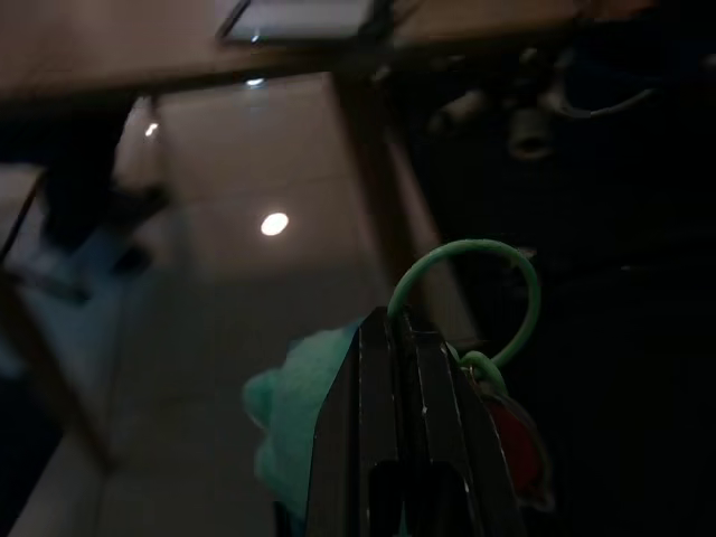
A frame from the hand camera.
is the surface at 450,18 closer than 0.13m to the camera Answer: no
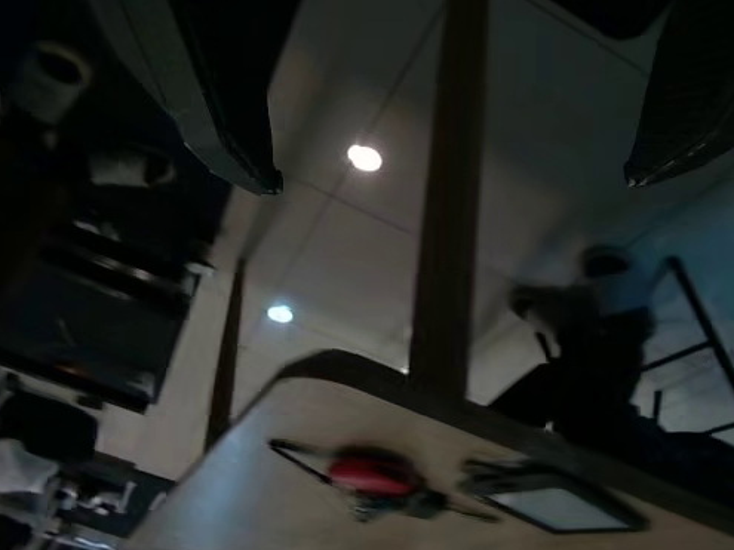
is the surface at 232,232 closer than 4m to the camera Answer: yes
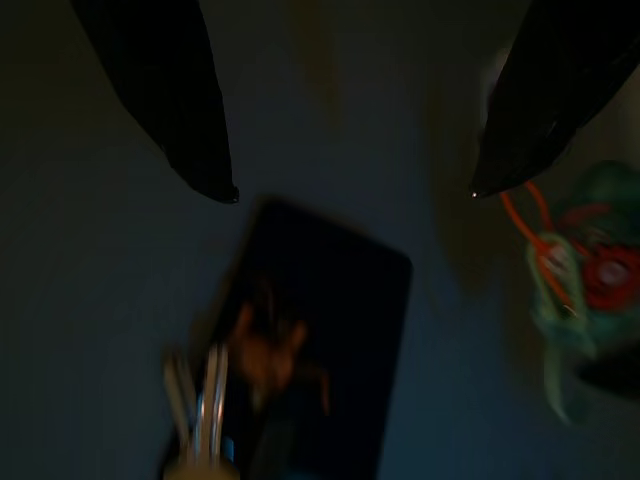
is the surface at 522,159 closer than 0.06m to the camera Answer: no
